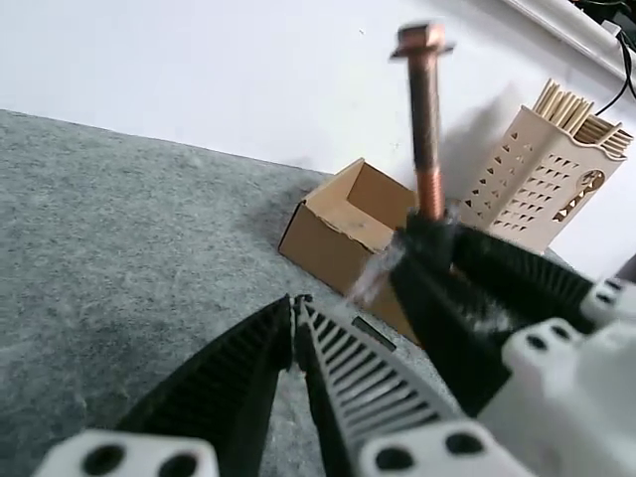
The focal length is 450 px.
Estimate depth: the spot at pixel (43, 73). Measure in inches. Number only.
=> 14
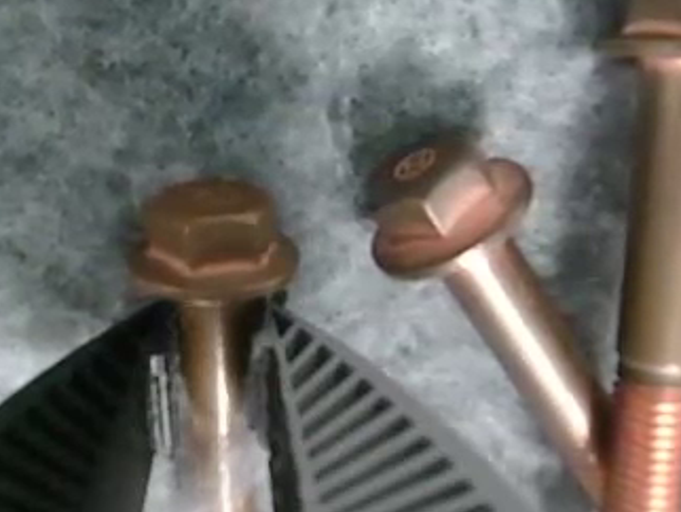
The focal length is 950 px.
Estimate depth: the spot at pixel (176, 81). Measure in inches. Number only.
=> 4
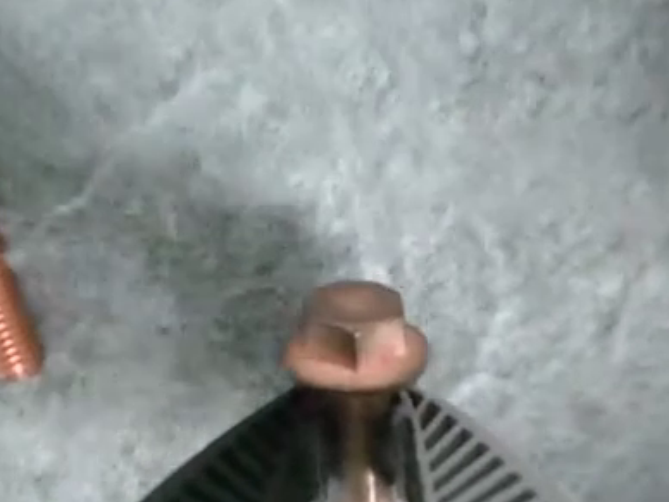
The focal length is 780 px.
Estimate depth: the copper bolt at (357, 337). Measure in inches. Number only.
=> 4
